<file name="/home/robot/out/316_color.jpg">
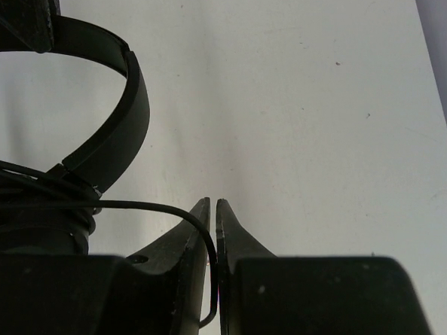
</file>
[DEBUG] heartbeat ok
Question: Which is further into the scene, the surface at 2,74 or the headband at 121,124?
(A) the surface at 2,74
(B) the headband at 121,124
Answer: (A)

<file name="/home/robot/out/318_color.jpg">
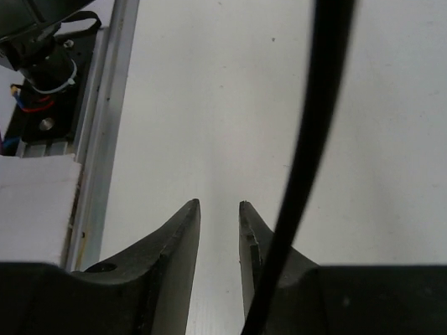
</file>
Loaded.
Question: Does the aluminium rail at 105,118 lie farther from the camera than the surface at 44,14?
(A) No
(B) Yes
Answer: (B)

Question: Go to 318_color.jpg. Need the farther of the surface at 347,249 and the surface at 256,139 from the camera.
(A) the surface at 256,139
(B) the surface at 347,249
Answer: (A)

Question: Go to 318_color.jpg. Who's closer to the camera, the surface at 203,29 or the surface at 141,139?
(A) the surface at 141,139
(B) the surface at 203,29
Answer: (A)

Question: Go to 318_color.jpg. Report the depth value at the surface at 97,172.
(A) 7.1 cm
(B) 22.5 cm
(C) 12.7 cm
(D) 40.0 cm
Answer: (D)

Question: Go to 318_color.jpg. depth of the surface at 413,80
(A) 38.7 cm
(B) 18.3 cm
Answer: (A)

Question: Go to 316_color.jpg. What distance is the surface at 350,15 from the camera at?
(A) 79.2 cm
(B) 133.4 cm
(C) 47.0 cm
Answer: (C)

